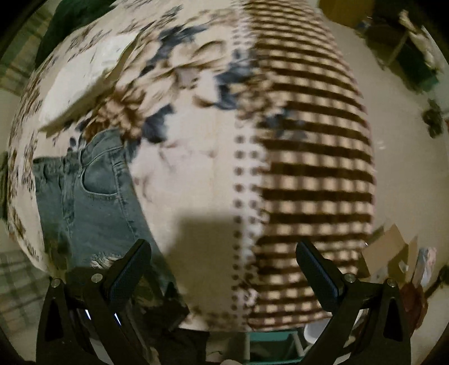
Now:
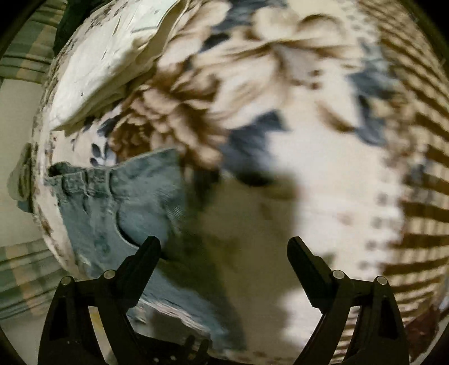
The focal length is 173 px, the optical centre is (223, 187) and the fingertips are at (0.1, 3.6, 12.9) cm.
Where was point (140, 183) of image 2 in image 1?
[99, 147]
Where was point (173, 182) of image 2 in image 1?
[117, 144]
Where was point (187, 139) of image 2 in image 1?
[126, 125]
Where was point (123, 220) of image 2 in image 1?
[87, 178]
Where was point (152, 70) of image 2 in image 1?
[112, 88]
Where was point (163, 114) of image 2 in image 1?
[115, 114]
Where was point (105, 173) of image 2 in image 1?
[78, 152]
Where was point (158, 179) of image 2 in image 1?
[109, 142]
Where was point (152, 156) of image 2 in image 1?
[106, 131]
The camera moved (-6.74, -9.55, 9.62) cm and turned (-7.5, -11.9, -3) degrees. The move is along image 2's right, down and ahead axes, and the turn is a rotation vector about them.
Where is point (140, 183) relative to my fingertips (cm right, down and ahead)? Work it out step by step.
Same point in image 1: (99, 147)
Lens distortion: too large to triangulate
Depth ≈ 16.2 cm
Right of the camera ≈ -8.4 cm
Down from the camera ≈ -0.4 cm
From the fingertips = (right, down, depth) − fingertips = (-8.4, -0.4, 16.2) − (0.1, 3.6, 12.9) = (-8.5, -4.0, 3.3) cm
Between the fingers? no
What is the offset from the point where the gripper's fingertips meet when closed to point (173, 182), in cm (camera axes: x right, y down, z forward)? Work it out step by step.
Same point in image 1: (117, 144)
Lens distortion: too large to triangulate
Depth ≈ 15.0 cm
Right of the camera ≈ -4.5 cm
Down from the camera ≈ -0.5 cm
From the fingertips = (right, down, depth) − fingertips = (-4.5, -0.5, 15.0) − (0.1, 3.6, 12.9) = (-4.6, -4.1, 2.1) cm
Between the fingers? no
